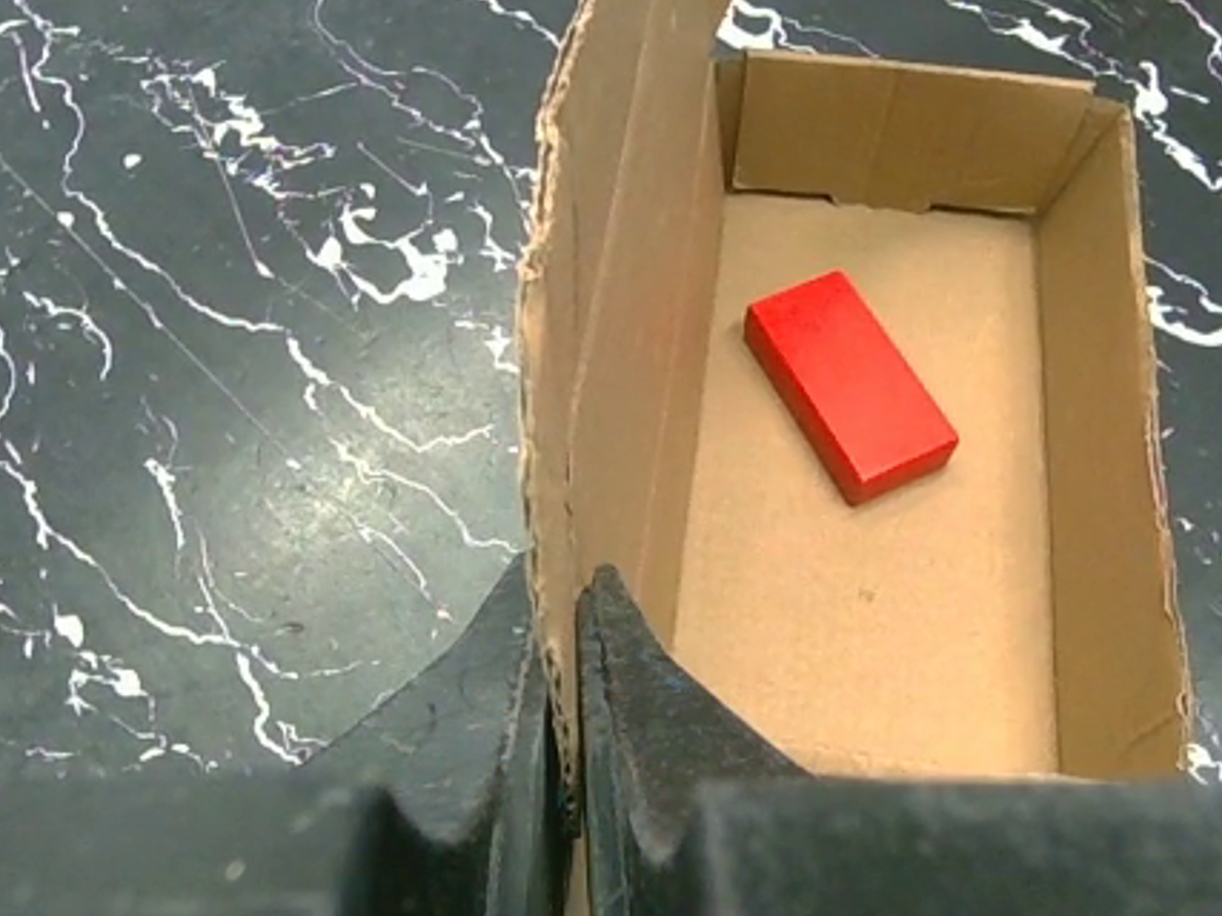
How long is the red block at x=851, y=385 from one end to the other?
5.9 centimetres
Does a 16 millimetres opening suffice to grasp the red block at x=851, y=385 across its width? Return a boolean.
False
